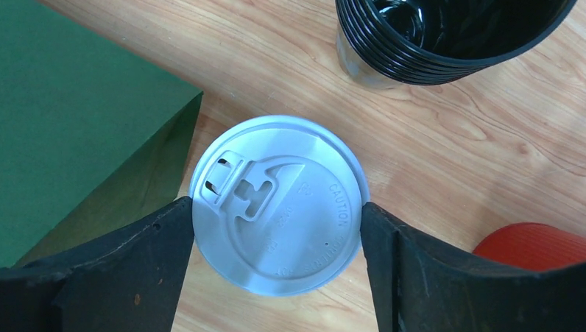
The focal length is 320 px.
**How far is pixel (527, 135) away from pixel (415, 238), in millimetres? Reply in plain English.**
They're about 220 millimetres apart.

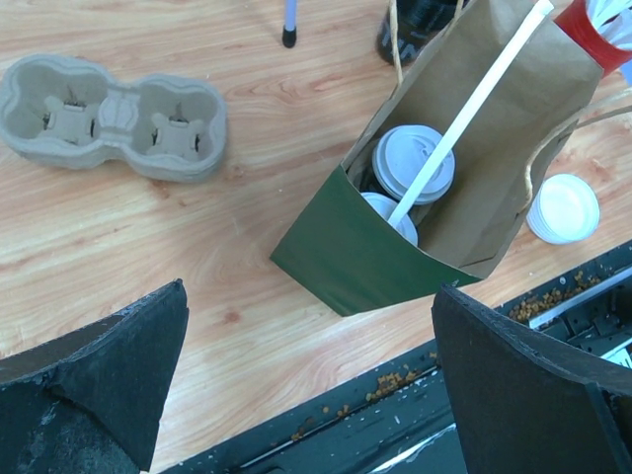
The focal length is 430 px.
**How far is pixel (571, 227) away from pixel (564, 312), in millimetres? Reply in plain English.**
They're about 115 millimetres apart.

